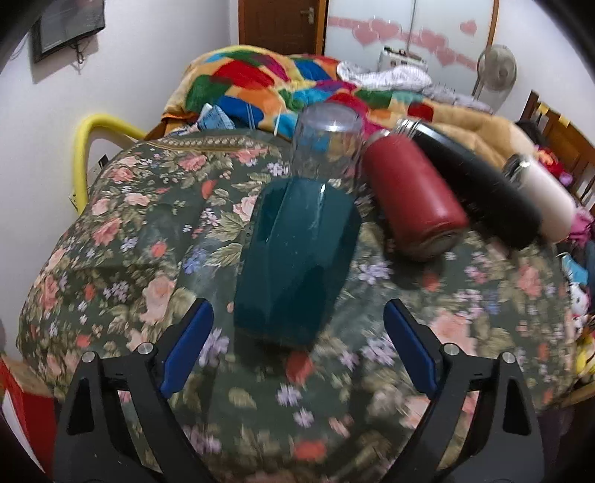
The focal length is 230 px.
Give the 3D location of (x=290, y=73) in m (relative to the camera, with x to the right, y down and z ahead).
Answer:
(-0.026, -0.581, 0.646)

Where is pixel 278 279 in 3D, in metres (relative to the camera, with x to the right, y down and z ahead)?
(-0.009, 0.019, 0.107)

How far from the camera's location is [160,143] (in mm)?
444

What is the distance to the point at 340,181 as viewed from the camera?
7.65 inches

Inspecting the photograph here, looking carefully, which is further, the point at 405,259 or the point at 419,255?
the point at 405,259

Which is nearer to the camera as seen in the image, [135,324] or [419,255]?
[419,255]

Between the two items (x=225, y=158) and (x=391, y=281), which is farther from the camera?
(x=225, y=158)

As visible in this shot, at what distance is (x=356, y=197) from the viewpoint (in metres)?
0.221

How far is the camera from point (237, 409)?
11.5 cm

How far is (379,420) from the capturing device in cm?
10.9

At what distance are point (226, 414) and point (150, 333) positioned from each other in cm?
11.7

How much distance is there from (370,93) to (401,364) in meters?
0.750

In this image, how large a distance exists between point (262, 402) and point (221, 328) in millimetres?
59

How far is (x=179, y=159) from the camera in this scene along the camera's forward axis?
1.368 feet

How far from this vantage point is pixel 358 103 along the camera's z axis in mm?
504

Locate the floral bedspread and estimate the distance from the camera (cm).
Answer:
(372,409), 11.4 cm

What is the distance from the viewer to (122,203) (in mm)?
251

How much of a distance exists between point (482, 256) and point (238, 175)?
10.89 inches
